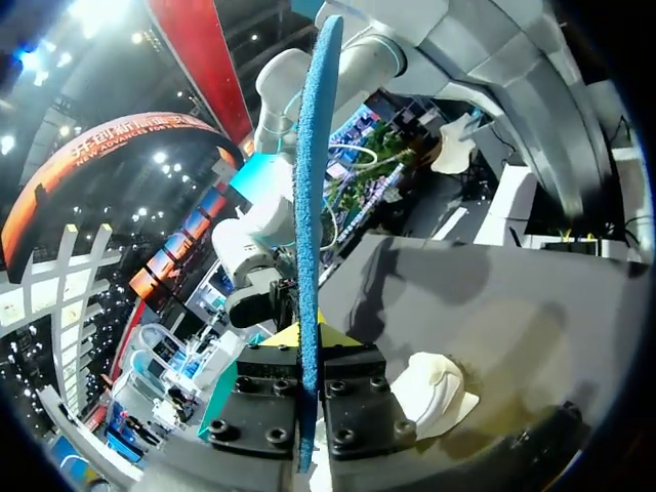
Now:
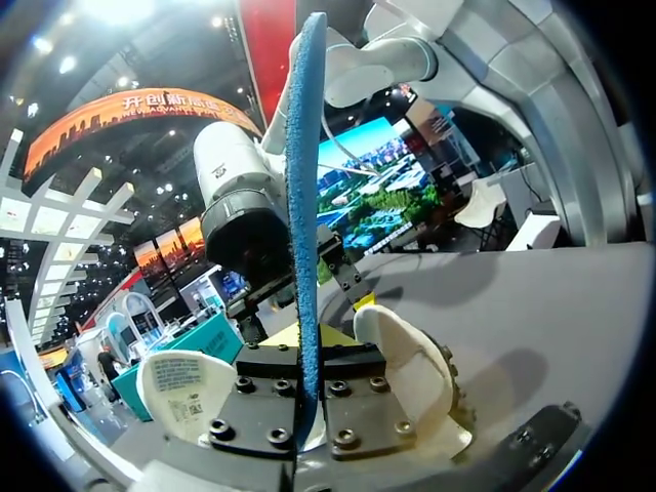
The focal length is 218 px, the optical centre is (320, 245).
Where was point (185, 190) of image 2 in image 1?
[158, 208]
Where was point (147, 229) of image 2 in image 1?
[135, 258]
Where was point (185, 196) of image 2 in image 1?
[160, 214]
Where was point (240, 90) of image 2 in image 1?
[180, 94]
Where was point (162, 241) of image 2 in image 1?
[153, 264]
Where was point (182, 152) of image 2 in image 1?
[144, 172]
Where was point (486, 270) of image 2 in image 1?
[481, 266]
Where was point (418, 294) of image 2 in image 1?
[427, 287]
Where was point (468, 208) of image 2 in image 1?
[442, 155]
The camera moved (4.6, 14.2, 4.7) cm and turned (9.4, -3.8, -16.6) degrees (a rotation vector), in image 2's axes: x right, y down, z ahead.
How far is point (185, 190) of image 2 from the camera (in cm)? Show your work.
Match in image 1: (158, 208)
Lens distortion: too large to triangulate
Depth ≈ 543.4 cm
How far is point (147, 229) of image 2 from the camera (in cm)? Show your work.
Match in image 1: (135, 258)
Lens distortion: too large to triangulate
Depth ≈ 525.6 cm
